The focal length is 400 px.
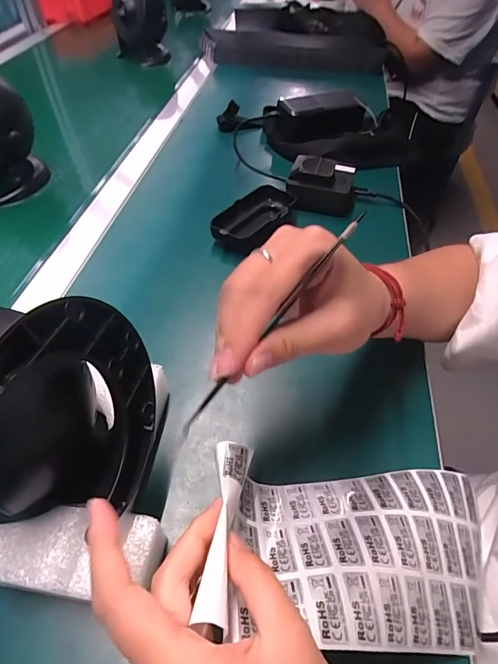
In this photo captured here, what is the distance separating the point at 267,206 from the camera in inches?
19.13

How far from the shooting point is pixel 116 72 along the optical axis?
2.952ft

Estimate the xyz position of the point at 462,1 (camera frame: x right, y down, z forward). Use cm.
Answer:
(53.7, -83.0, 99.6)

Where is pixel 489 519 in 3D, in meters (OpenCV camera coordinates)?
(0.208, 0.162, 0.344)

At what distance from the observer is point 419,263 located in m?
0.338

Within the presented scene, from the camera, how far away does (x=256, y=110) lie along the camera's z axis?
735 mm

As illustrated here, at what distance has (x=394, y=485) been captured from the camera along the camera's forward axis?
270 millimetres

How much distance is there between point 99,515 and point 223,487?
0.224ft

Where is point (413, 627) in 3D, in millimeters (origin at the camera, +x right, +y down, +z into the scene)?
(86, 155, 208)

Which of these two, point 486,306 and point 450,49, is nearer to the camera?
point 486,306

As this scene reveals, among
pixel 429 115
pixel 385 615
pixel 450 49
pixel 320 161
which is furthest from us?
pixel 429 115

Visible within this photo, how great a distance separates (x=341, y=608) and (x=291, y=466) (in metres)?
0.186

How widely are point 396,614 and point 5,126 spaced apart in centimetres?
58.4

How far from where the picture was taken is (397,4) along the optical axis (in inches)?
47.89

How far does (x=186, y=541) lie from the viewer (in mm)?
193

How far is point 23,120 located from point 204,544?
1.708 feet

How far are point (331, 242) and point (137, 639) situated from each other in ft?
0.605

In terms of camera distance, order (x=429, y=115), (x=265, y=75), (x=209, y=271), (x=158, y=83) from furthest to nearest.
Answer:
1. (x=429, y=115)
2. (x=158, y=83)
3. (x=265, y=75)
4. (x=209, y=271)

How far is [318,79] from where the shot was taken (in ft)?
2.526

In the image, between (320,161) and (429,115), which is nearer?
(320,161)

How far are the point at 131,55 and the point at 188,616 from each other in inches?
39.13

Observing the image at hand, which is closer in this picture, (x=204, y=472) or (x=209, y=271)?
(x=204, y=472)

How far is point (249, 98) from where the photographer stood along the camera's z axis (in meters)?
0.741
